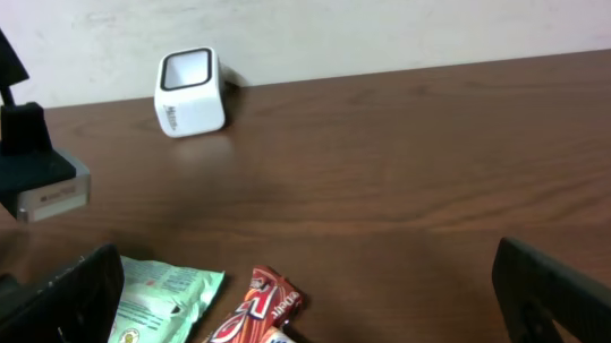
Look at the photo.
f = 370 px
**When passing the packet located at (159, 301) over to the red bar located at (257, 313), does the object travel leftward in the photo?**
no

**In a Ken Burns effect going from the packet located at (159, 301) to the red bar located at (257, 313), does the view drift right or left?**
right

